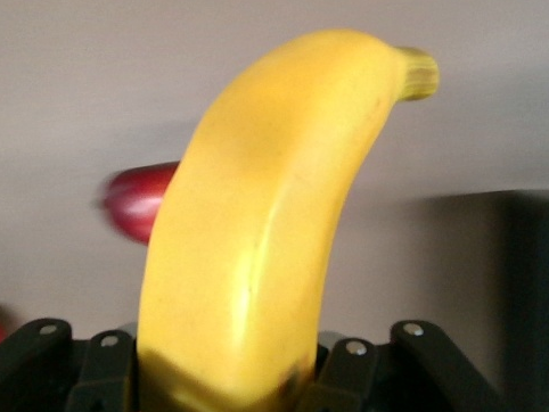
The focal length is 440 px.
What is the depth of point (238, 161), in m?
0.10
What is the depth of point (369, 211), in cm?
35.2
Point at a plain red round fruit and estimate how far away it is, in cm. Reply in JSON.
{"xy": [134, 192], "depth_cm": 32.6}
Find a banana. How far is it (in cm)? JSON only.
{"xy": [252, 207], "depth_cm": 9.2}
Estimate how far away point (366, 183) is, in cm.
35.1
